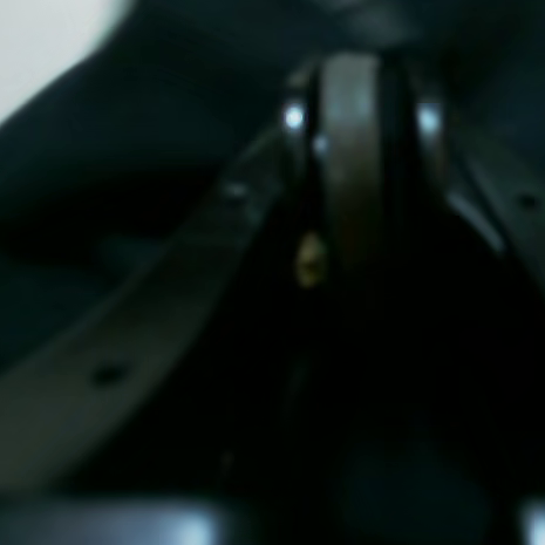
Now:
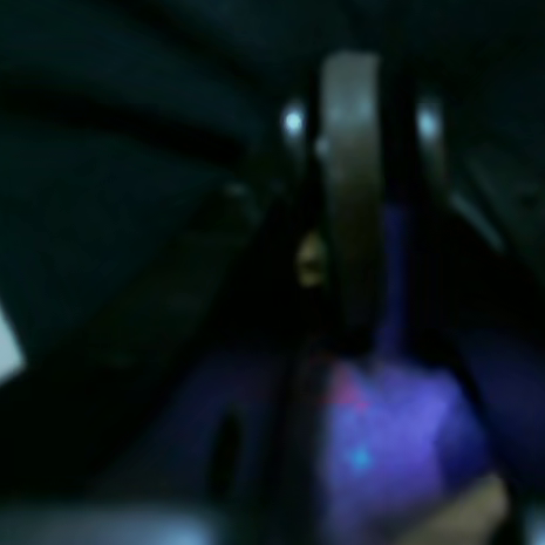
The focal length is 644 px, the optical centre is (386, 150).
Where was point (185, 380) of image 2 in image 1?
on the gripper
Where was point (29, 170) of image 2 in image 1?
hidden
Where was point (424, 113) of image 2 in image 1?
on the gripper
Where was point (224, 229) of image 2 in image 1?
on the gripper
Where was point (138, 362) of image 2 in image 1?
on the gripper
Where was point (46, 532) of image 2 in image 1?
on the gripper
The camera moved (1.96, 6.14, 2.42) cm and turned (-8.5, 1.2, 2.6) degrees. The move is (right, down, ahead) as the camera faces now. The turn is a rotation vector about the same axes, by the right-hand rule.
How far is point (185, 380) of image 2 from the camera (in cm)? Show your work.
Match in image 1: it moves with the camera, so can't triangulate
Depth by eye ≈ 6.0 cm
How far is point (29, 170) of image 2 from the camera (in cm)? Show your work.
Match in image 1: hidden, so can't triangulate
Depth by eye ≈ 13.3 cm
